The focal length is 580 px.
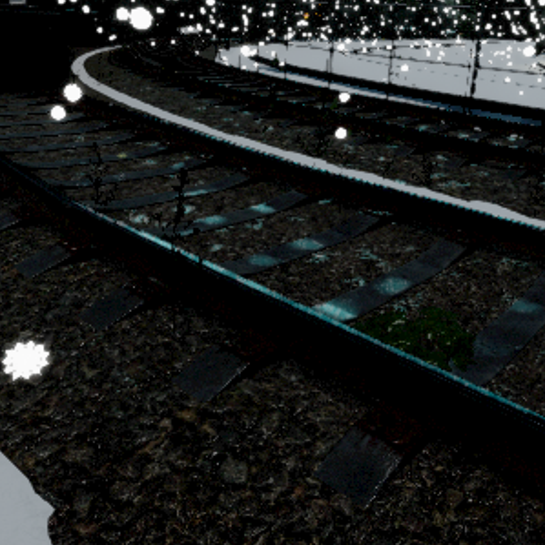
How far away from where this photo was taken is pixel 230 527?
6.67 feet

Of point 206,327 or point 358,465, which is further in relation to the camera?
point 206,327

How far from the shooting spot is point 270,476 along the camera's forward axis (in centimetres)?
218

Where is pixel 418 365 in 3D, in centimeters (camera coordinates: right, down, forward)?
(58, 35, 233)

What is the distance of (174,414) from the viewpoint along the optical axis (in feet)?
8.15

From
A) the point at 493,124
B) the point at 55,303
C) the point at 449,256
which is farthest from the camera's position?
the point at 493,124

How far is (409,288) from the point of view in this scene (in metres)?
3.54

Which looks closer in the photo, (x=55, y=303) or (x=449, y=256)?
(x=55, y=303)

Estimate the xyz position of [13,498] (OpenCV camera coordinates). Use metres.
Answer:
(-0.86, 0.73, 2.20)

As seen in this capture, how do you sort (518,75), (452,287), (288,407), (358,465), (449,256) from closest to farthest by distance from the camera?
(358,465)
(288,407)
(452,287)
(449,256)
(518,75)

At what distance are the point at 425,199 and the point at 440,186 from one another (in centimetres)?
178

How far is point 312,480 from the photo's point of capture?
2151mm

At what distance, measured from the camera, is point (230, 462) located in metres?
2.25

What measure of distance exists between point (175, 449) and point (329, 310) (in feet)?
3.89

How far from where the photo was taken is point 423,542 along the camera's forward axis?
1.92 metres

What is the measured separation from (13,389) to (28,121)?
239 inches

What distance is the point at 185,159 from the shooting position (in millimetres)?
6287

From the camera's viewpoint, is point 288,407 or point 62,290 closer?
point 288,407

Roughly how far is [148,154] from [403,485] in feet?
16.5

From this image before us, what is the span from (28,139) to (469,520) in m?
6.47

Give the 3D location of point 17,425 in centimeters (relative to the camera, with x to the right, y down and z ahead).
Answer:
(-99, 57, 252)

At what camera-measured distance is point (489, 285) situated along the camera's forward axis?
3630 mm

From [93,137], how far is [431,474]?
6.16 m
